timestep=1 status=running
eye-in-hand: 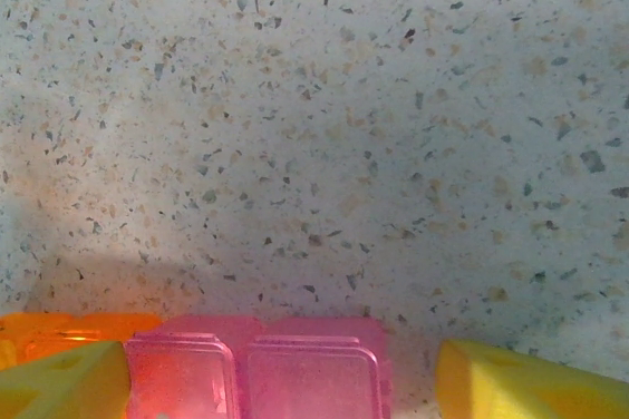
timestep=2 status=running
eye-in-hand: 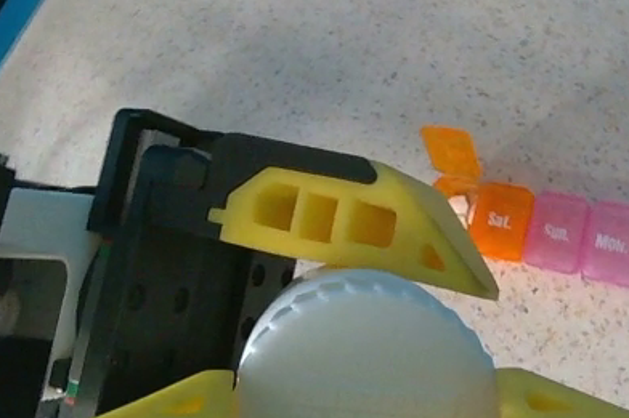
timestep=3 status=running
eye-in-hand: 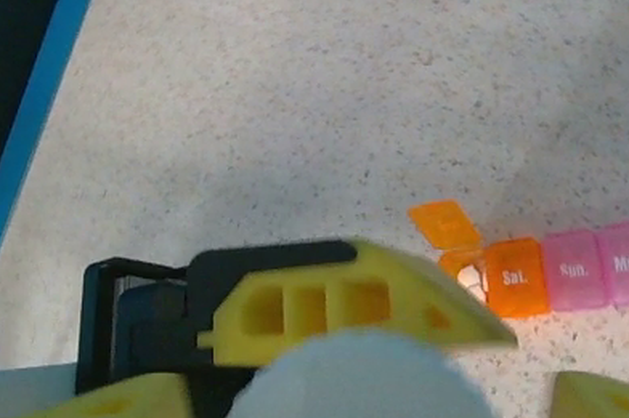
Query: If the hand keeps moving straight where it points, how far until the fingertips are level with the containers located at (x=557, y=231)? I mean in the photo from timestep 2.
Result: 20 centimeters
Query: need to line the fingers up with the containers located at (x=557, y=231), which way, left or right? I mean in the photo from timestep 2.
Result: Right
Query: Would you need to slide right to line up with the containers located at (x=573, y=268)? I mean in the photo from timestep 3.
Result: Yes
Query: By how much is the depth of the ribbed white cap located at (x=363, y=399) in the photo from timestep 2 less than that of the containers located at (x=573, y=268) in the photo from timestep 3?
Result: 22 centimeters
